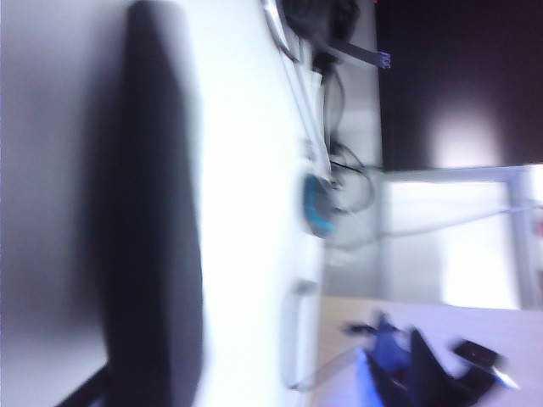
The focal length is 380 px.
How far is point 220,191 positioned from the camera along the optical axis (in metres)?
0.26

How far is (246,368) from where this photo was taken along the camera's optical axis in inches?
11.94

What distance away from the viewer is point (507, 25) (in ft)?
1.55

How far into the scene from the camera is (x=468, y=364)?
1.344 ft

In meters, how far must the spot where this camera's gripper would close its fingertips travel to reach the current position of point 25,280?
0.07

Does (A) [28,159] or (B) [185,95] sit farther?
(B) [185,95]

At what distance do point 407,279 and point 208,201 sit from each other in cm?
63.4

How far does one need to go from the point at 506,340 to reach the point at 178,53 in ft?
2.08

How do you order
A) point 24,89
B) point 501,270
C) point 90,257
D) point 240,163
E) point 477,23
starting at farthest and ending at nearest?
point 501,270
point 477,23
point 240,163
point 90,257
point 24,89

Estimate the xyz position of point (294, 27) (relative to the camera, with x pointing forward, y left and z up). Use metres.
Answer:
(0.400, -0.017, 0.183)

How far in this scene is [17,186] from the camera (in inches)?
4.47

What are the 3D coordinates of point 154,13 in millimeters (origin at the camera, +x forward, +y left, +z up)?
(182, 58, 90)

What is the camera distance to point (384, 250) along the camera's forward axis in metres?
0.81

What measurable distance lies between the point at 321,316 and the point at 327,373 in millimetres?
91

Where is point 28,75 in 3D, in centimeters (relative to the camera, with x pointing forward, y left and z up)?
(11.7, 7.6, 3.9)

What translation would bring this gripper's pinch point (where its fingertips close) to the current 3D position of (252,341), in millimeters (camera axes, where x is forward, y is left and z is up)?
(223, 12, -75)

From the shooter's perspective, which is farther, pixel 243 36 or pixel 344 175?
pixel 344 175

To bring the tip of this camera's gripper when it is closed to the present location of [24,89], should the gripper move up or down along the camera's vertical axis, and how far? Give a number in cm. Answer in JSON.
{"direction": "up", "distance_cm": 7.2}

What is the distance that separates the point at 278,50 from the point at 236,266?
24.5 cm

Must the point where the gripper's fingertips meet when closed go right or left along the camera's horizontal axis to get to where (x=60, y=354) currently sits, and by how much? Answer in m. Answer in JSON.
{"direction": "left", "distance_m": 0.064}

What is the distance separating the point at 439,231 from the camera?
31.29 inches

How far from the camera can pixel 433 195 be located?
2.697 ft

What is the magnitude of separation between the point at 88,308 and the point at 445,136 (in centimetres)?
52.7

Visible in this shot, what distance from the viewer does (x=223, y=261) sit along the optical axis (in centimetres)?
26.3

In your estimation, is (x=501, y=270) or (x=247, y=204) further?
(x=501, y=270)

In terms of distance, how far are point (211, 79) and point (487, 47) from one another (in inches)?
15.62

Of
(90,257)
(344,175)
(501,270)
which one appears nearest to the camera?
(90,257)
